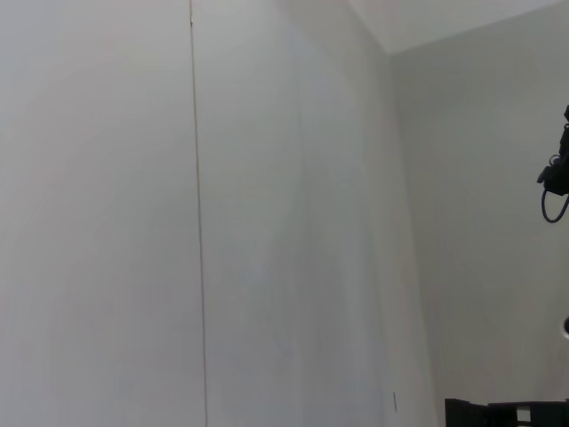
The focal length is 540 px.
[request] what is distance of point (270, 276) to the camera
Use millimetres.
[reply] 885 mm
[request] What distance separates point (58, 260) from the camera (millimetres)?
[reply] 538 mm
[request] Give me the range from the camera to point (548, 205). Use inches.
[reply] 60 in
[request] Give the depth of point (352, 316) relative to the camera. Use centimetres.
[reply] 115 cm
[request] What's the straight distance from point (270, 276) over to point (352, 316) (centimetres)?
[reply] 33 cm
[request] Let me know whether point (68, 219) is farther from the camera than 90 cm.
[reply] no
